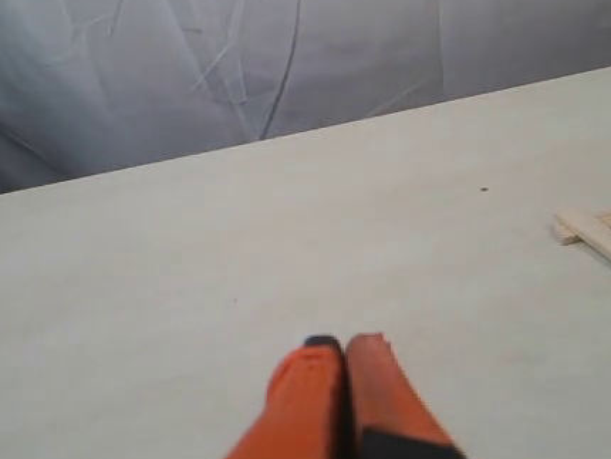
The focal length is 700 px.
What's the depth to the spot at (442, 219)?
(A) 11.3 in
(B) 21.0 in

B

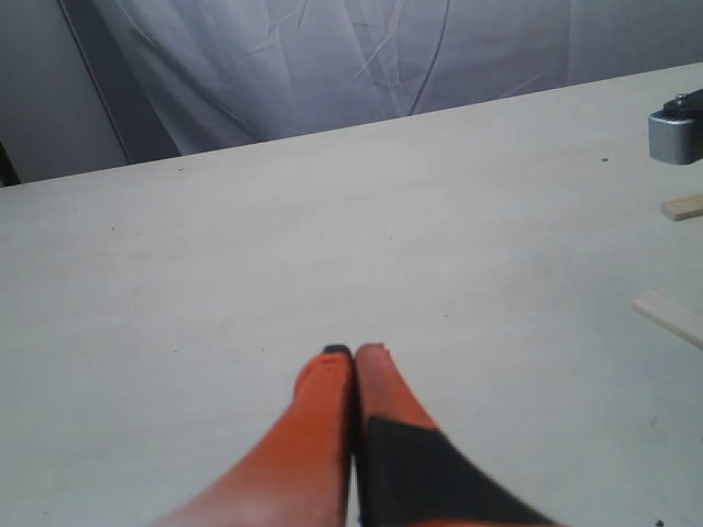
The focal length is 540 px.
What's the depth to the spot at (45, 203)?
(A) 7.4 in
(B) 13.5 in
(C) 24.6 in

C

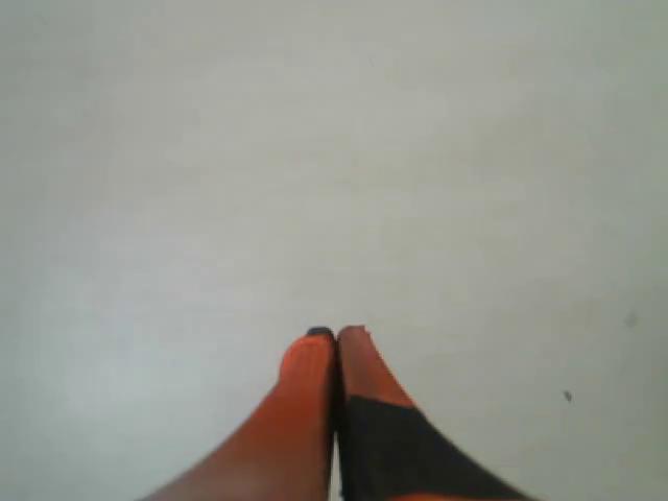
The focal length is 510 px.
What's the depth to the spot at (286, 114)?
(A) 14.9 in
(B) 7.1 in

A

